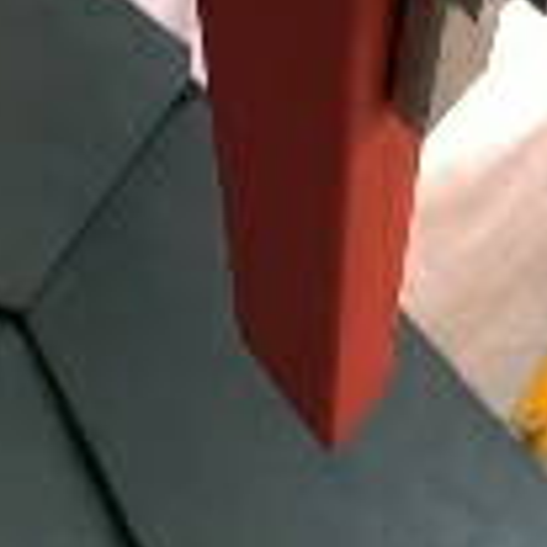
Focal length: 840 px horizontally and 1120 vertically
Depth to the point at (469, 496), please.
About 47.0 cm.
please estimate depth for the point at (315, 284)
About 17.0 cm.
Guess how far the point at (241, 400) is from the lens.
About 50.9 cm.
Find the difference in distance from the camera, the point at (512, 23) versus the point at (390, 480).
About 16.2 cm.
Guess how far the point at (92, 331) is from the lens.
About 54.6 cm.
How far away does the point at (146, 459) sit from the point where this was shot?
About 48.9 cm.
